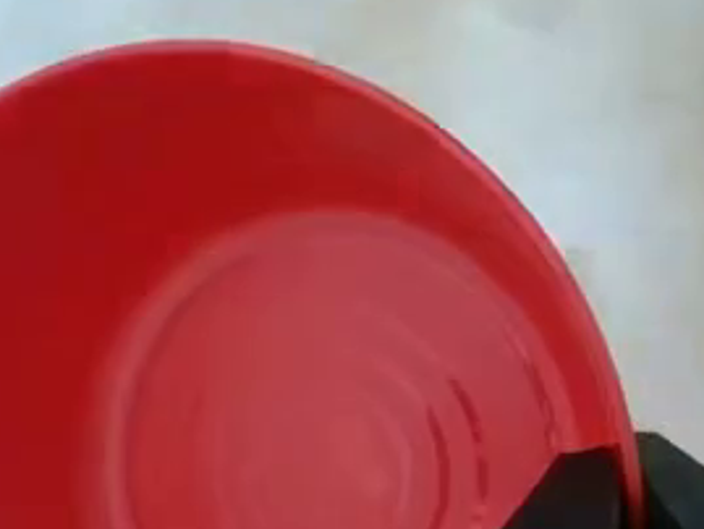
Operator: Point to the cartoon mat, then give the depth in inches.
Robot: I don't see the cartoon mat anywhere in the frame.
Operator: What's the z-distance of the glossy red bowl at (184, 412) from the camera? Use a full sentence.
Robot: The distance from the camera to the glossy red bowl at (184, 412) is 5.9 in.
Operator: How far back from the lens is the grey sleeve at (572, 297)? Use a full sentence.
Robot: I can't answer that: there isn't a grey sleeve in the photo.
